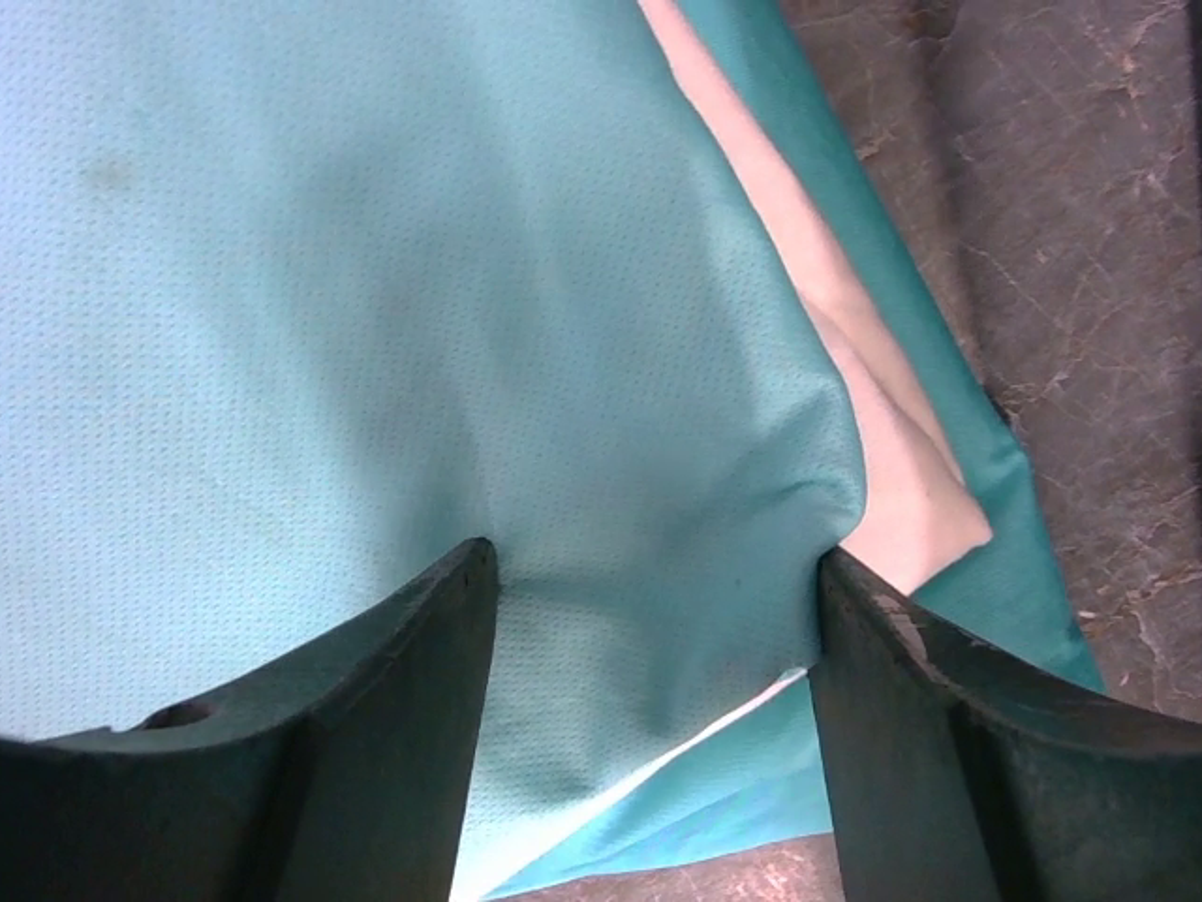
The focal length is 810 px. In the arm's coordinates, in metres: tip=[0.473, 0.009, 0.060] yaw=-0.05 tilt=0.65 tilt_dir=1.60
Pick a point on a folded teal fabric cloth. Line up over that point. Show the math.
Folded teal fabric cloth: at (318, 284)
Going straight down, the gripper lands at: (646, 553)
Gap right in the image ~ -0.056 m
Gap up in the image ~ 0.049 m
Image right, in the arm's axes = (cos(yaw), sin(yaw)) = (cos(-0.05), sin(-0.05)) = (0.999, -0.050)
Image up, in the arm's axes = (-sin(yaw), cos(yaw)) = (0.050, 0.999)
Move = gap right * image right + gap up * image up = -0.056 * (0.999, -0.050) + 0.049 * (0.050, 0.999) = (-0.053, 0.052) m
Target = tip + move = (0.473, 0.009) + (-0.053, 0.052) = (0.420, 0.061) m
Length of the move = sqrt((-0.053)**2 + 0.052**2) = 0.074 m
Lined up to begin with (within 0.02 m)? 0.074 >= 0.02, so no
